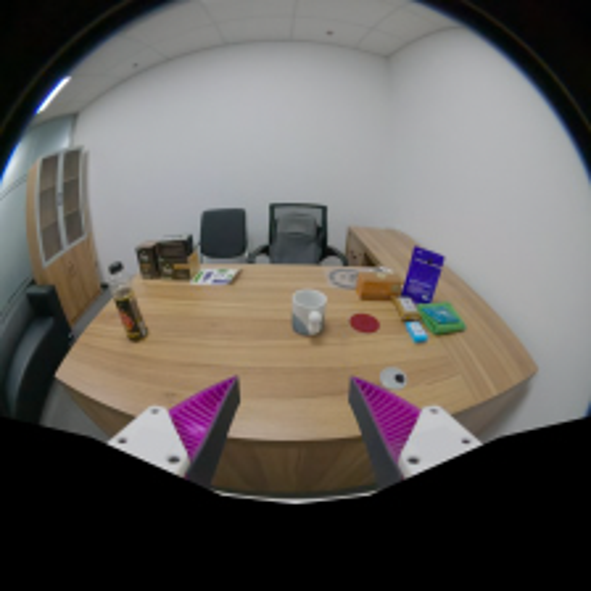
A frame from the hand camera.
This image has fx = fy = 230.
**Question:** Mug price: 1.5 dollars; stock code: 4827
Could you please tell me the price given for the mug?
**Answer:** The price given for the mug is 1.5 dollars.

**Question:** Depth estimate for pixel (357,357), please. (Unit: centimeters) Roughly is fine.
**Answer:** 54

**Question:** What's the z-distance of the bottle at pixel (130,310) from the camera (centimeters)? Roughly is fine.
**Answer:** 49

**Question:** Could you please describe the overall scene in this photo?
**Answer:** The photo shows an office with plain pale walls and a large wooden desk with various objects on it. Chairs stand behind the desk, and a cabinet is on the left. The two jaws of a gripper reach in from the bottom of the view.

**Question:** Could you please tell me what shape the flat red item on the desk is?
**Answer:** The flat red item is round.

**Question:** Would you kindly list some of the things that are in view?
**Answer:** There is a mug, a bottle, some dark boxes, a purple-blue package, a green packet, a red disc, chairs and a cabinet.

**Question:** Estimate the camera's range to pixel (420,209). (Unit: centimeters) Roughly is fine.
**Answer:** 139

